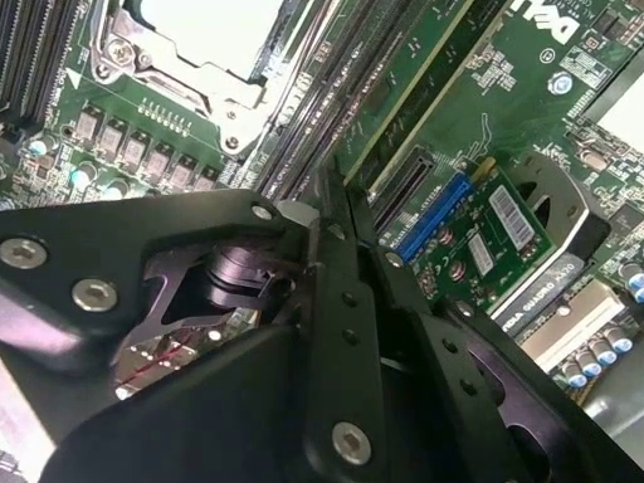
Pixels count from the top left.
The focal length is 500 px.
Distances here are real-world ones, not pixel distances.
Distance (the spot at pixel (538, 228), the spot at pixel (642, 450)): 14 centimetres.
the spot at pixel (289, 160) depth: 20 centimetres.
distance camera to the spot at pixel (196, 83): 18 centimetres.
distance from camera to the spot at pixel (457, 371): 9 centimetres.
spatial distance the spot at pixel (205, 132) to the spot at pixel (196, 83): 2 centimetres.
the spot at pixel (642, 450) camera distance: 22 centimetres.
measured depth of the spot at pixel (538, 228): 14 centimetres.
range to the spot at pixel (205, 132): 20 centimetres.
